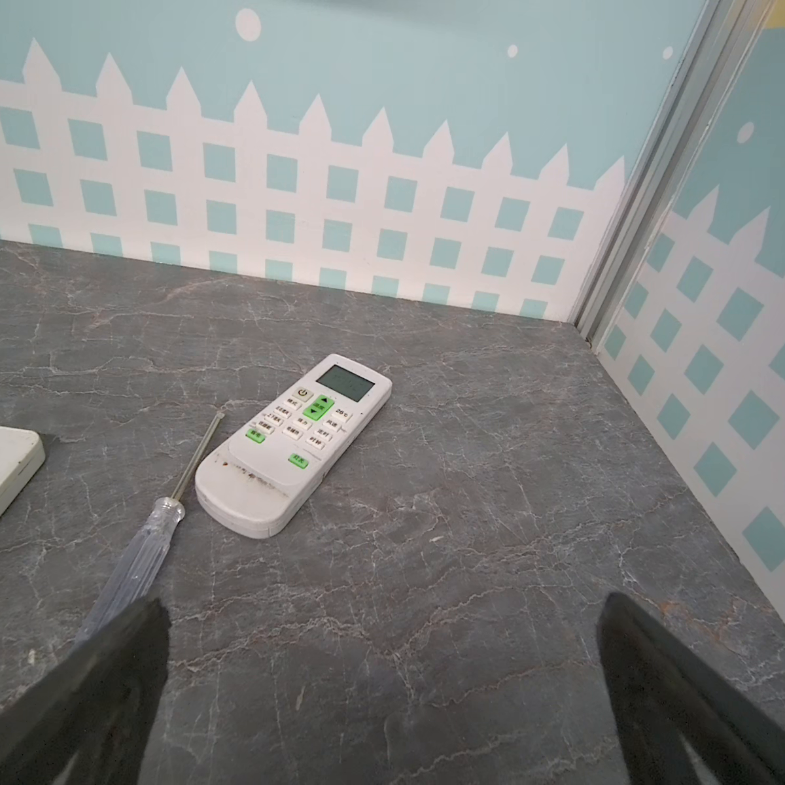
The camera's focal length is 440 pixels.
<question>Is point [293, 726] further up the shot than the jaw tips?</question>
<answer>no</answer>
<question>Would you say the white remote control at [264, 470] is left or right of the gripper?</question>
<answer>left</answer>
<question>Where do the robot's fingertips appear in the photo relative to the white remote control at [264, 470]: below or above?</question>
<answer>below</answer>
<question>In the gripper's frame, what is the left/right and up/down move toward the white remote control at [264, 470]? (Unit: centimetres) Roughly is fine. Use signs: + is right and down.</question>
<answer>(-6, 6)</answer>
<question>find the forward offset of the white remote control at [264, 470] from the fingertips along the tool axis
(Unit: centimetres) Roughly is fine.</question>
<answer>13</answer>
